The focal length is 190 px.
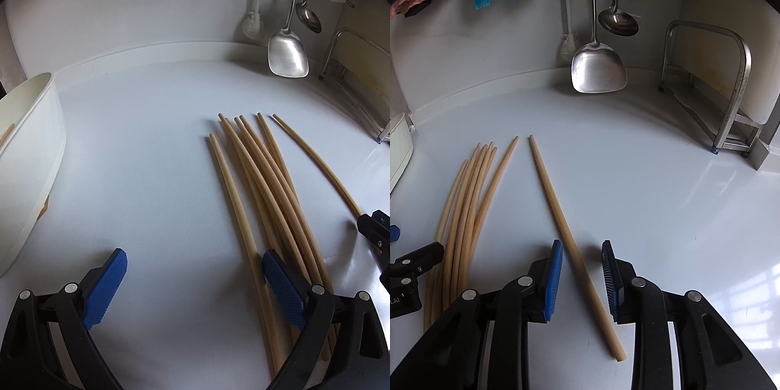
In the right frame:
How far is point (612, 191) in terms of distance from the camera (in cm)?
16.2

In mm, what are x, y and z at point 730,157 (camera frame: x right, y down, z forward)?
(204, -55, 196)

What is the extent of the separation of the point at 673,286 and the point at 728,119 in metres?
0.194

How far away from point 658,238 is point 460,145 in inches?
11.10

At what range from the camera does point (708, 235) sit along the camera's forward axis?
131 mm

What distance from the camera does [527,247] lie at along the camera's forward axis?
13.1 cm

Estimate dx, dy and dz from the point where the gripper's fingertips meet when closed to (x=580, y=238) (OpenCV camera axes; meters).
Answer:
(-0.002, -0.011, 0.008)

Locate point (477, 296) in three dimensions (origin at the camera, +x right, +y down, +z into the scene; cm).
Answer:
(-4.6, 4.3, 6.1)

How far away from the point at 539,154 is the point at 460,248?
124 millimetres

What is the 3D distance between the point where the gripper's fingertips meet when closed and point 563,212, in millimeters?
41

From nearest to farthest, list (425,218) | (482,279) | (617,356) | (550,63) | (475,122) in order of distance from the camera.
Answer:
(617,356) < (482,279) < (425,218) < (475,122) < (550,63)

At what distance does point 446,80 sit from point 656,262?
53.5 centimetres

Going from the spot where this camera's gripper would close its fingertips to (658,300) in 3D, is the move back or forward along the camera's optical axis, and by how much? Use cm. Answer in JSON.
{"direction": "back", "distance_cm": 6.4}

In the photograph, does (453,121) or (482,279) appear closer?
(482,279)

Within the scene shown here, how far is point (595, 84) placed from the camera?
0.275 metres

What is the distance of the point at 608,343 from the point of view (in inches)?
3.44

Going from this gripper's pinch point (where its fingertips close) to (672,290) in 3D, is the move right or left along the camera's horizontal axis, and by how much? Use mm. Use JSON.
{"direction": "right", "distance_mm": 63}

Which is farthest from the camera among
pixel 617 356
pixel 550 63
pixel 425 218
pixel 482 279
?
pixel 550 63

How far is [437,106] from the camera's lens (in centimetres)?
32.5

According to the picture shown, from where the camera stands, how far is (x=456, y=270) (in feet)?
0.361

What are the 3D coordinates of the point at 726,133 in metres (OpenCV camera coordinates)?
(0.176, -0.079, 0.171)

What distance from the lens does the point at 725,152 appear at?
0.664 ft

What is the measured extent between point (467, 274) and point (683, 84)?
473mm

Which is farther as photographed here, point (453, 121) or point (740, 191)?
point (453, 121)

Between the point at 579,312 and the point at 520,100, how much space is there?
13.74 inches

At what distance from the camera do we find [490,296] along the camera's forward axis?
0.227 feet

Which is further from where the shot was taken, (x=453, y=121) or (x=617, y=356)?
(x=453, y=121)
